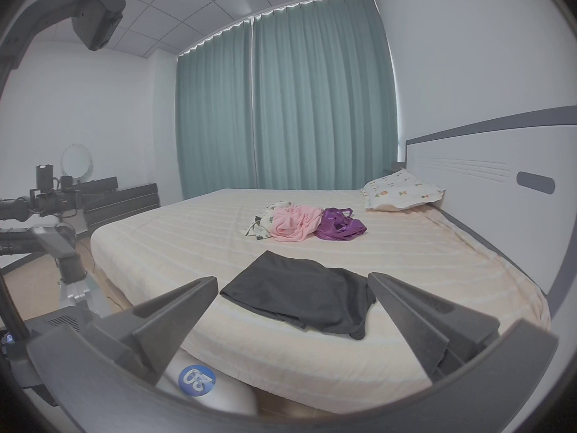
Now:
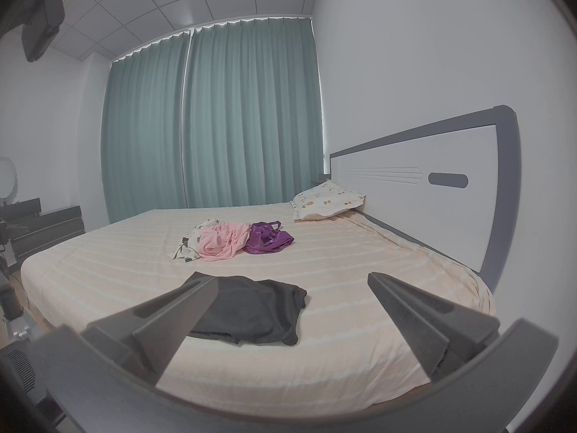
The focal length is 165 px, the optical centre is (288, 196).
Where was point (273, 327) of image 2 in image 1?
[342, 318]
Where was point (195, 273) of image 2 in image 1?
[267, 251]
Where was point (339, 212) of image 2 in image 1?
[415, 206]
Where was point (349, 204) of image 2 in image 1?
[426, 197]
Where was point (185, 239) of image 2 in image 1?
[257, 218]
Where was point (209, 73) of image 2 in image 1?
[276, 59]
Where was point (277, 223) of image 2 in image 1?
[349, 210]
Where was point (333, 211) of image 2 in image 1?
[409, 203]
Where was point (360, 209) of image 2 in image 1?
[438, 204]
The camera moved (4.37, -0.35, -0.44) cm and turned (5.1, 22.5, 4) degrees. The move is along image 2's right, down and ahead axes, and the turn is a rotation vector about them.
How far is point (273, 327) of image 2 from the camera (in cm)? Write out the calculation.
Same point in image 1: (342, 318)
Lens distortion: too large to triangulate
Depth by eye ≈ 26.0 cm
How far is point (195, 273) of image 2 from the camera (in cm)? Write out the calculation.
Same point in image 1: (267, 251)
Lens distortion: too large to triangulate
Depth by eye ≈ 44.4 cm
